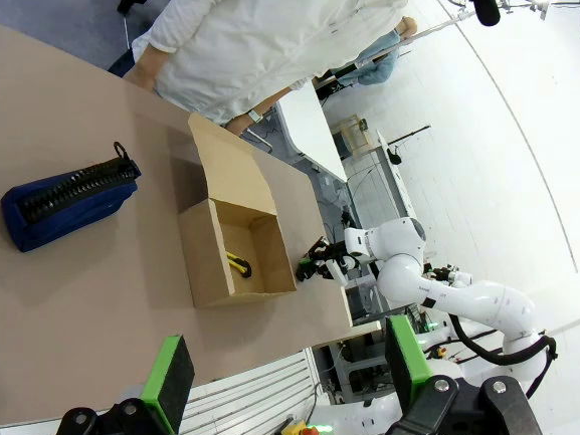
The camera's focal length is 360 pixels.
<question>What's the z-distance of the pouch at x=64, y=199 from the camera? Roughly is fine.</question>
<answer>15 inches.</answer>
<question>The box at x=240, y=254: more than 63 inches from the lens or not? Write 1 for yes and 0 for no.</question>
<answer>0</answer>
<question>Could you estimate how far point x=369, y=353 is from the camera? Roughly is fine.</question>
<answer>107 inches.</answer>
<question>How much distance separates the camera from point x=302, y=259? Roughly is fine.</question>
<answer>41 inches.</answer>
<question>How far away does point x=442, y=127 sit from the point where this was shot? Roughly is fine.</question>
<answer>164 inches.</answer>
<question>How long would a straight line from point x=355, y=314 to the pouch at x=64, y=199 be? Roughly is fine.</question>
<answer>107 inches.</answer>
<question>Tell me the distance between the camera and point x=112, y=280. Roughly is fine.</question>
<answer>19 inches.</answer>
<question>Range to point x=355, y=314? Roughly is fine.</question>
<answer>112 inches.</answer>
